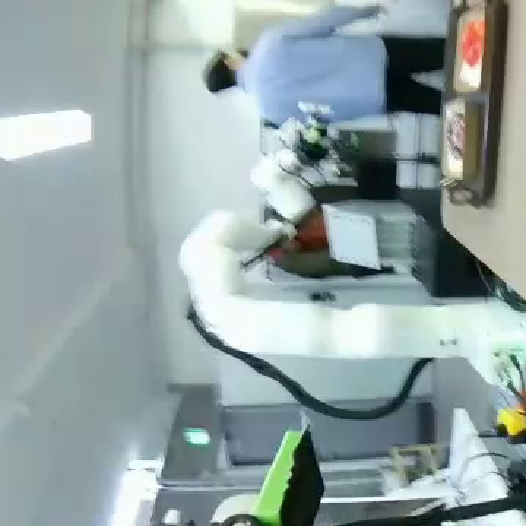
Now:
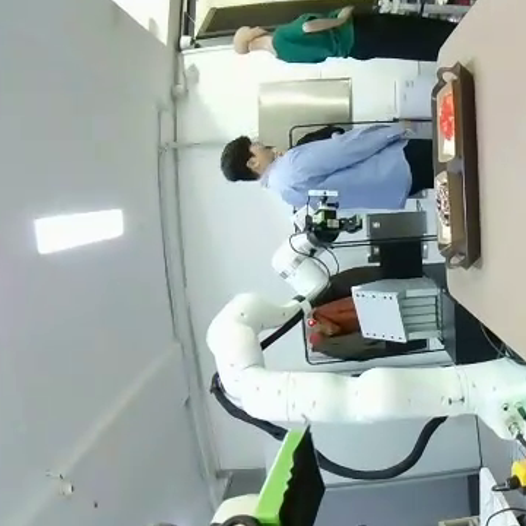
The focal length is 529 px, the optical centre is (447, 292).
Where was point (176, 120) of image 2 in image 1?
[148, 19]
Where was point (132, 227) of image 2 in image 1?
[98, 132]
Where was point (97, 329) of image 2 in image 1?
[56, 238]
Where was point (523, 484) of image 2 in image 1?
[511, 434]
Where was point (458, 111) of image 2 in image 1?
[488, 40]
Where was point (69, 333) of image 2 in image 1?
[27, 244]
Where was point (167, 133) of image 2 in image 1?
[137, 33]
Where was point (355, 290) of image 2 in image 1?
[328, 209]
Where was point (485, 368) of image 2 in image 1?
[479, 312]
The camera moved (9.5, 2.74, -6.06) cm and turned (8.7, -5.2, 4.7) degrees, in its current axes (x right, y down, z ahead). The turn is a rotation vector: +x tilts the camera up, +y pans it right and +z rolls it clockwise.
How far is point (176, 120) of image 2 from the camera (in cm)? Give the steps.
Same point in image 1: (148, 19)
Lens distortion: too large to triangulate
Estimated depth ≈ 391.2 cm
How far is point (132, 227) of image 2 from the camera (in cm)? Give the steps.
Same point in image 1: (98, 132)
Lens distortion: too large to triangulate
Estimated depth ≈ 308.1 cm
